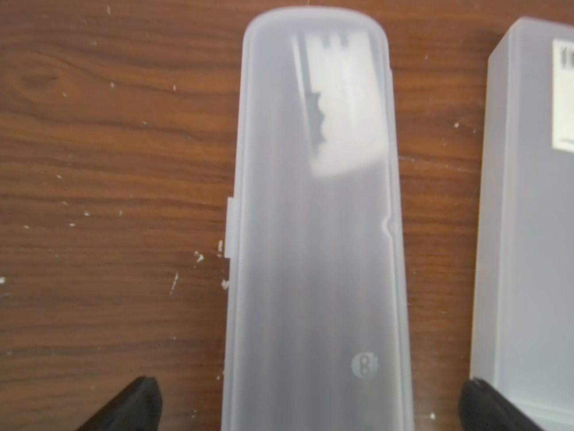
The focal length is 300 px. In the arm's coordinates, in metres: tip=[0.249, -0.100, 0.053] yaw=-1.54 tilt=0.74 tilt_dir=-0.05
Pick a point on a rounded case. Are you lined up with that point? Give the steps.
Rounded case: at (318, 203)
Spot straight below the gripper: (306, 358)
Offset right in the picture ≈ 0.006 m
Offset up in the picture ≈ 0.064 m
Picture right, in the arm's axes = (cos(yaw), sin(yaw)) = (cos(-1.54), sin(-1.54)) = (0.031, -1.000)
Picture up, in the arm's axes = (-sin(yaw), cos(yaw)) = (1.000, 0.031)
Move = offset right × picture right + offset up × picture up = 0.006 × (0.031, -1.000) + 0.064 × (1.000, 0.031) = (0.064, -0.004) m
New position = tip + move = (0.249, -0.100) + (0.064, -0.004) = (0.313, -0.104) m
Length of the move = √(0.064² + (-0.004)²) = 0.064 m
Lined up (within 0.02 m)? 0.064 ≥ 0.02, so no
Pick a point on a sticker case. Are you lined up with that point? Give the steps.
Sticker case: at (567, 227)
Spot straight below the gripper: (306, 358)
Offset right in the picture ≈ 0.113 m
Offset up in the picture ≈ 0.052 m
Picture right, in the arm's axes = (cos(yaw), sin(yaw)) = (cos(-1.54), sin(-1.54)) = (0.031, -1.000)
Picture up, in the arm's axes = (-sin(yaw), cos(yaw)) = (1.000, 0.031)
Move = offset right × picture right + offset up × picture up = 0.113 × (0.031, -1.000) + 0.052 × (1.000, 0.031) = (0.056, -0.111) m
New position = tip + move = (0.249, -0.100) + (0.056, -0.111) = (0.305, -0.211) m
Length of the move = √(0.056² + (-0.111)²) = 0.124 m
Lined up (within 0.02 m)? 0.124 ≥ 0.02, so no
